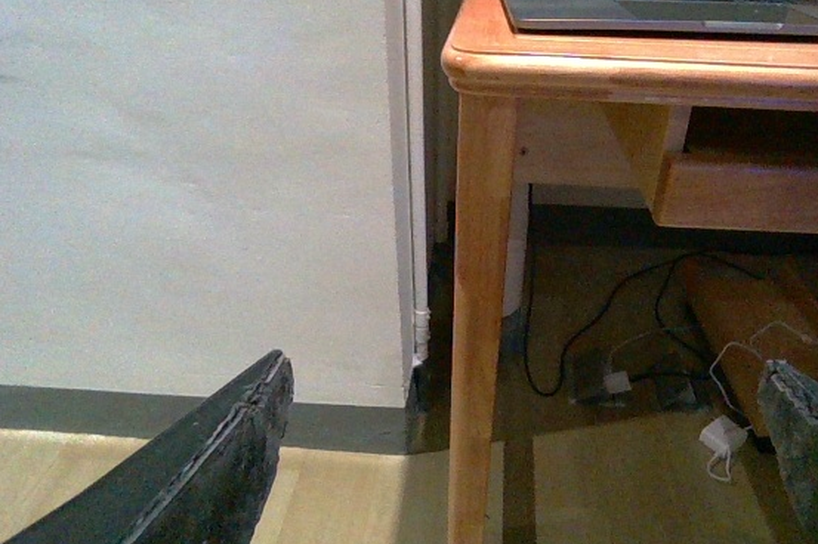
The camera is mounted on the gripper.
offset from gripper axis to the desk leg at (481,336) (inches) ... 0.1 to the left and 8.6 down
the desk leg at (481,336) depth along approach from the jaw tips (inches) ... 11.5
